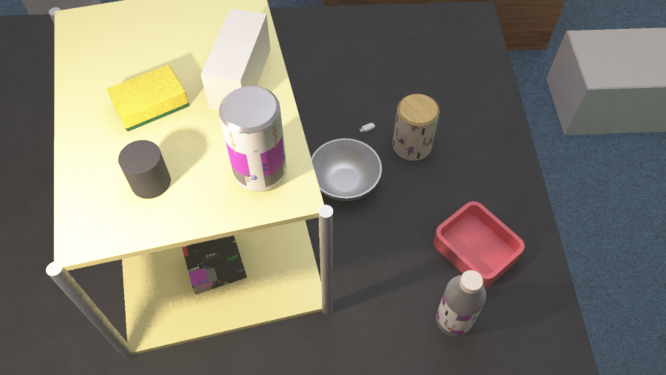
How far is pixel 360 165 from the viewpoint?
1129mm

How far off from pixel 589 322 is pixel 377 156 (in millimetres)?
1034

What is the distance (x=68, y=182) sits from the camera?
2.457 ft

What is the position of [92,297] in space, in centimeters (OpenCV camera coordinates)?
(-39.1, 17.9, 99.5)

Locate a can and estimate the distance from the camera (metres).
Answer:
(415, 126), 1.058 metres

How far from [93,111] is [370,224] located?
49.2 cm

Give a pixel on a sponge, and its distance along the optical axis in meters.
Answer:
[148,97], 0.783 meters

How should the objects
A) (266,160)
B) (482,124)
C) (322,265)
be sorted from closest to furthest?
(266,160)
(322,265)
(482,124)

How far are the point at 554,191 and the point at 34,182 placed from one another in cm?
155.0

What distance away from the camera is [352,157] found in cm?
113.3

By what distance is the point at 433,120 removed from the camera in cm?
106.0

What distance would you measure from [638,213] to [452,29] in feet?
3.413

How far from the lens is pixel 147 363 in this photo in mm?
937

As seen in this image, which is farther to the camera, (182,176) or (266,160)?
(182,176)

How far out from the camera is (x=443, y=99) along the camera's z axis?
4.030 ft

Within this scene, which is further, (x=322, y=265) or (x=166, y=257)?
(x=166, y=257)

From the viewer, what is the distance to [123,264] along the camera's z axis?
1.016 m

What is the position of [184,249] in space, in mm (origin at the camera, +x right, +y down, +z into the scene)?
(-242, 101, 1001)

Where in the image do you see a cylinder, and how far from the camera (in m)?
(144, 169), 0.694 m

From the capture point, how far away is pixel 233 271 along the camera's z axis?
38.60 inches
